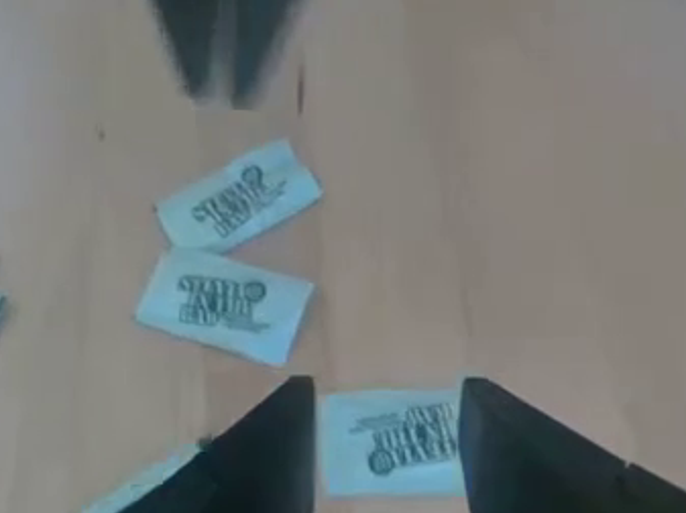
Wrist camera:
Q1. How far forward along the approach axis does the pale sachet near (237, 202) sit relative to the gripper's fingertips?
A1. 16.9 cm

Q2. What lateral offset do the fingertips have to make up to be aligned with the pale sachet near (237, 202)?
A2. 4.4 cm left

